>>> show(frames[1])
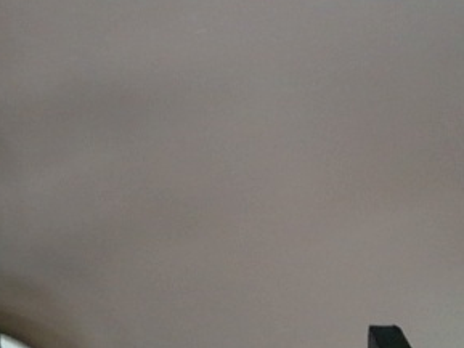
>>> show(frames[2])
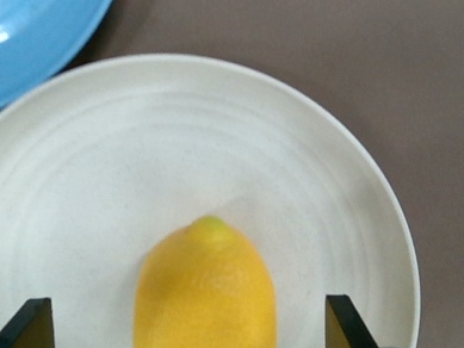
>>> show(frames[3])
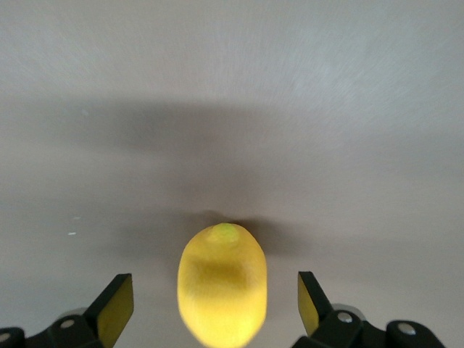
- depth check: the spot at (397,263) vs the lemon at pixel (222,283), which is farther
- The spot at (397,263), I'd say.
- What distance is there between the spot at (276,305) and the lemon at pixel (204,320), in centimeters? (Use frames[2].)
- roughly 5.0 cm
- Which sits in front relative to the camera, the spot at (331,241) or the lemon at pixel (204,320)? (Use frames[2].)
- It looks like the lemon at pixel (204,320) is nearer.
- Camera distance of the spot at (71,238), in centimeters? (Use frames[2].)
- It's 22.8 cm away.
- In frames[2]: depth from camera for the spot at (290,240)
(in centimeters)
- Somewhere near 22.4 cm.
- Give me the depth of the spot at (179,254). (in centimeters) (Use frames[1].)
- Roughly 56.1 cm.
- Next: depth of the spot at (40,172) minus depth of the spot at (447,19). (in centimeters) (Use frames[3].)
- Roughly 4.8 cm farther from the camera.
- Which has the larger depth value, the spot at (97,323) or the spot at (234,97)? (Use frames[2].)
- That would be the spot at (97,323).
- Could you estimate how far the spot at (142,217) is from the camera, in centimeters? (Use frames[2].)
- Around 22.7 cm.
